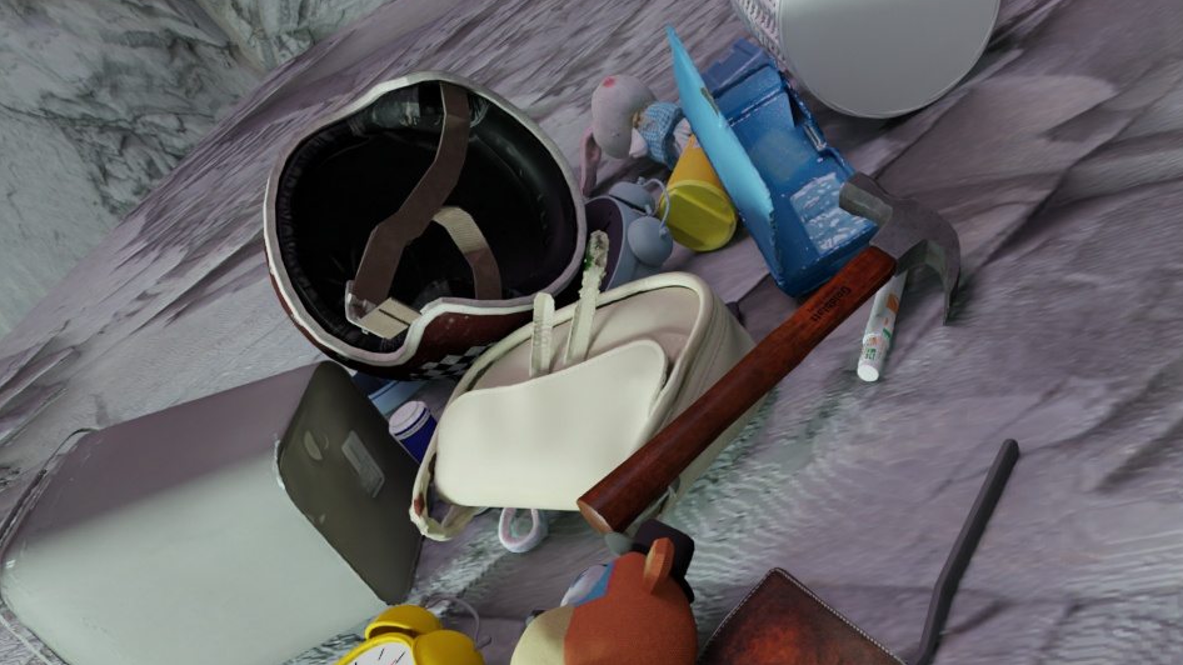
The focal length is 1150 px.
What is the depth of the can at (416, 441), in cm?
83.8
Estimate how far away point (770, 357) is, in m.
0.67
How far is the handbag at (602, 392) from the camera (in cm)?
75.6
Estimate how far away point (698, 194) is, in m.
0.94
